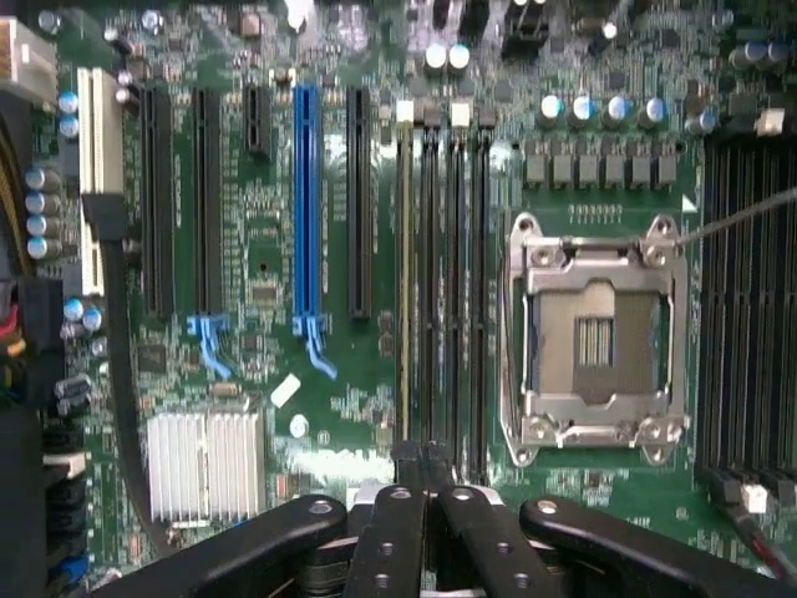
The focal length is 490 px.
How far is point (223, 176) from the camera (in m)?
0.201
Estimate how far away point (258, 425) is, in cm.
19.9
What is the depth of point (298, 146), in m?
0.191
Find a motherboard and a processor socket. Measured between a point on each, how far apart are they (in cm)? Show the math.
Motherboard: pixel (411, 212), depth: about 19.8 cm
Processor socket: pixel (593, 308), depth: about 19.8 cm
Gap across the image: about 8.3 cm
Depth gap = 19.8 - 19.8 = 0.0 cm
Distance = sqrt(gap across the image^2 + depth gap^2) = sqrt(8.3^2 + 0.0^2) = 8.3 cm
